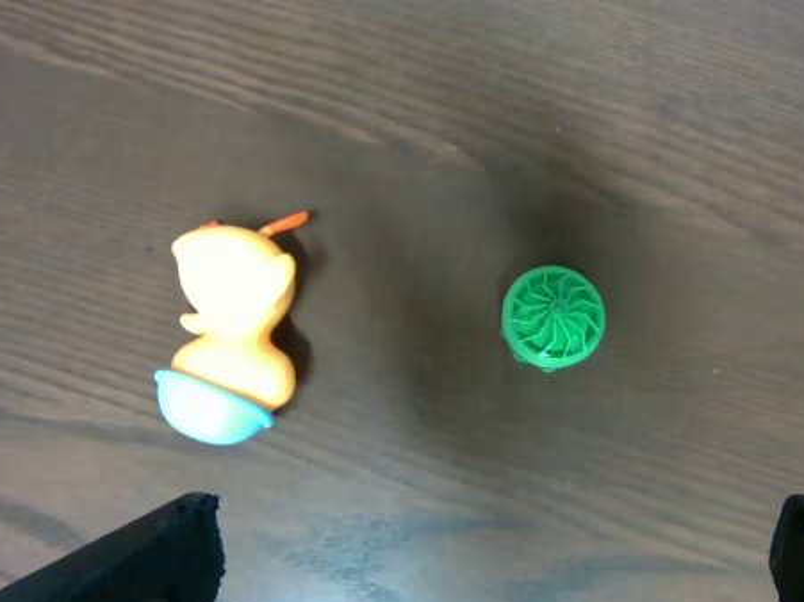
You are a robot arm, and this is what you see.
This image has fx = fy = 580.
Aligning the TCP with the green round toy @ (553,303) requires a shift to the right.
The forward offset of the yellow duck toy @ (225,385) from the gripper's fingertips along the gripper's pointing direction is 14.2 centimeters.
Along the tool axis, the green round toy @ (553,303) sits beyond the tool tip by 19.0 centimeters.
For the fingers to line up with the yellow duck toy @ (225,385), the hand should shift 11.4 centimeters to the left.
